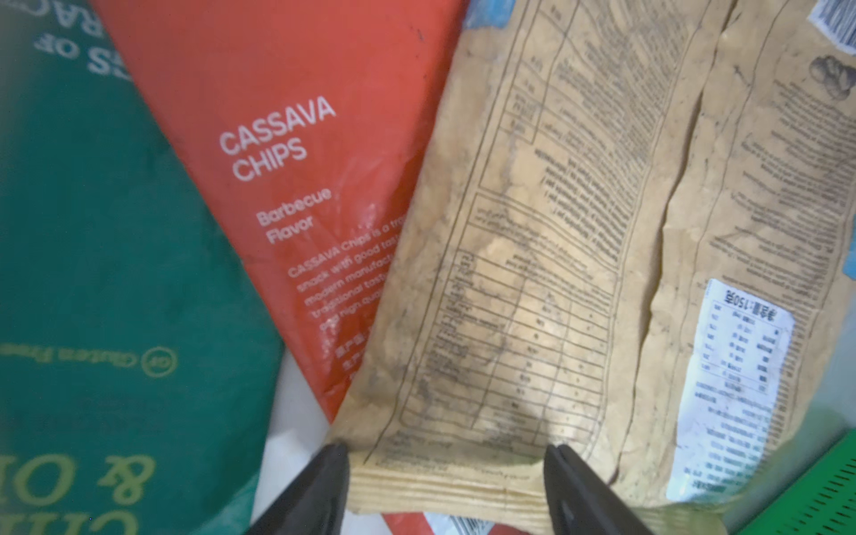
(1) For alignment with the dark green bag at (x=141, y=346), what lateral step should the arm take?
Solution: left 79 mm
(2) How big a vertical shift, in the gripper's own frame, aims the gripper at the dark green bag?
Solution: up 38 mm
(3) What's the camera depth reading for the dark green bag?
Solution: 79 mm
